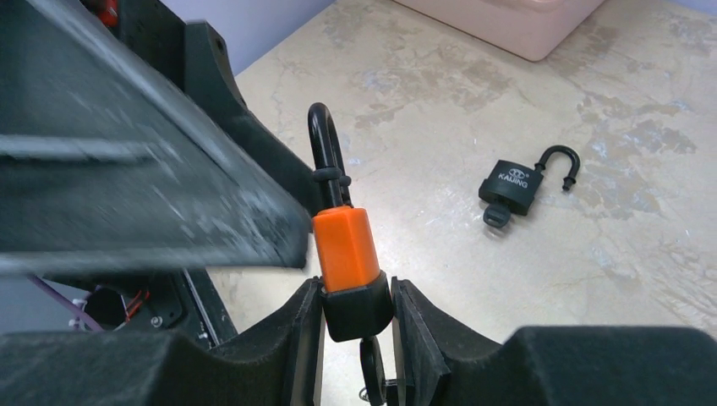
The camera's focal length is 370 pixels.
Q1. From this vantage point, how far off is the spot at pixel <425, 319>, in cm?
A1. 9.0 cm

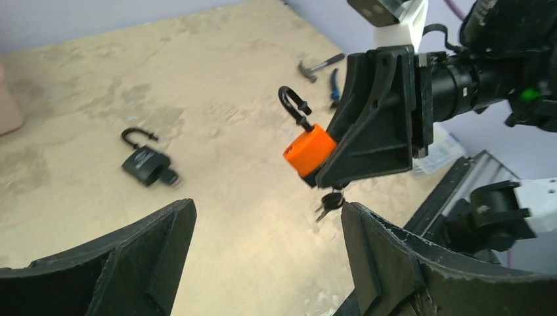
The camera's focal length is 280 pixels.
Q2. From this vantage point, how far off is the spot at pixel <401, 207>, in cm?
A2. 54.3 cm

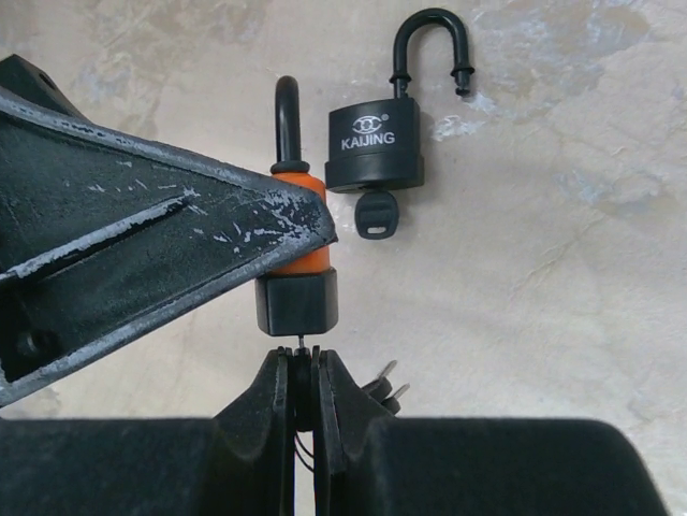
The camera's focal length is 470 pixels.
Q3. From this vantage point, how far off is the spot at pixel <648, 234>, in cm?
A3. 23.7 cm

